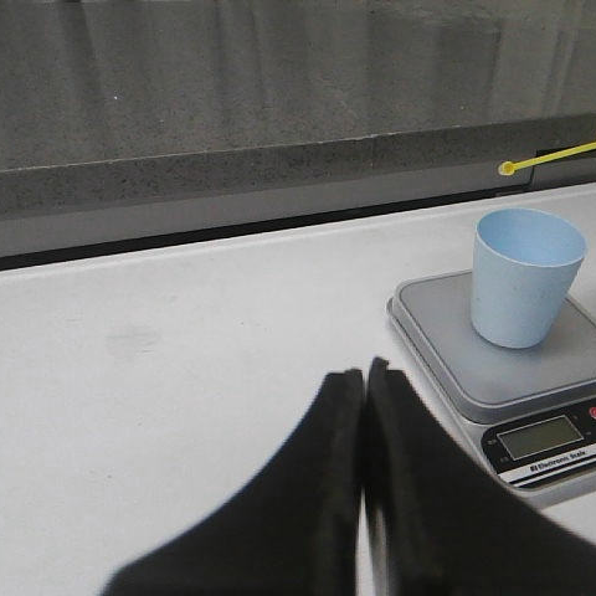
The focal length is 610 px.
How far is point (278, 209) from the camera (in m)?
0.628
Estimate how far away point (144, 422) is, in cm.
41.8
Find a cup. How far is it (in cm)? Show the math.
Position in the image: (529, 251)
Endpoints: (521, 347), (533, 209)
Apparent size = sqrt((533 - 521)^2 + (347 - 209)^2) = 139 px
Physical size: about 10.2 cm
Distance = focal length * physical size / apparent size = 610 * 10.2 / 139 = 44.8 cm
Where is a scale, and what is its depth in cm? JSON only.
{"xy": [556, 416], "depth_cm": 41.6}
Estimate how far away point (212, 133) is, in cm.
58.7
